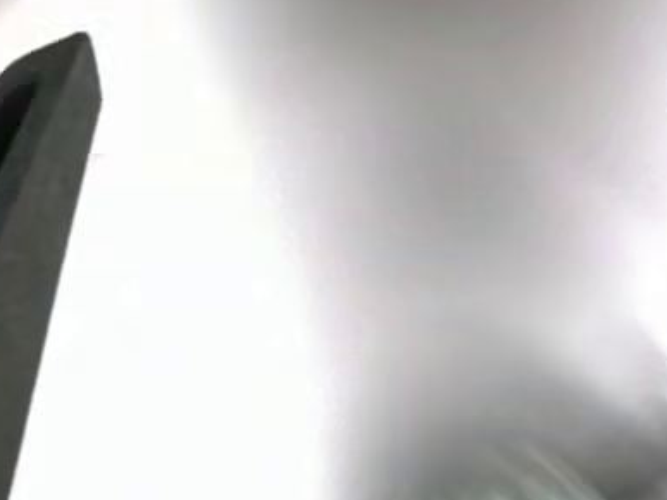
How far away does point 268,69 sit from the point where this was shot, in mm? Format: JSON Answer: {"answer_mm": 300}
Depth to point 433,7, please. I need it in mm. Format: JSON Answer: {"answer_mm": 296}
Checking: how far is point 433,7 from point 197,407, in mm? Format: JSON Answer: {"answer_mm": 123}
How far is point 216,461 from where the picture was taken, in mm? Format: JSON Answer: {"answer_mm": 302}
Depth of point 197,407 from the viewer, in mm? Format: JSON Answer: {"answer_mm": 302}
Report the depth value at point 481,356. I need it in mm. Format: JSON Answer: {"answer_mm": 296}
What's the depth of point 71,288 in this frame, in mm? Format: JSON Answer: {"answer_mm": 304}
